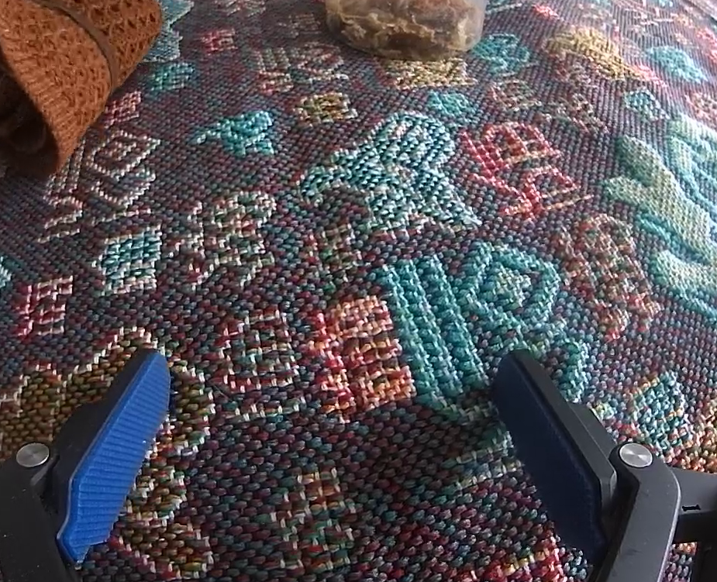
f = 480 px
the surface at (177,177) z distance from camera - 0.16 meters
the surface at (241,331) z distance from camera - 0.13 meters
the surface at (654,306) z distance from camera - 0.13 meters
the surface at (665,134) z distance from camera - 0.18 meters
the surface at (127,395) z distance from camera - 0.09 meters
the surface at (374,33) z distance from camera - 0.20 meters
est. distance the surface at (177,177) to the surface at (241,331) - 0.07 meters
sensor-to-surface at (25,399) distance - 0.11 meters
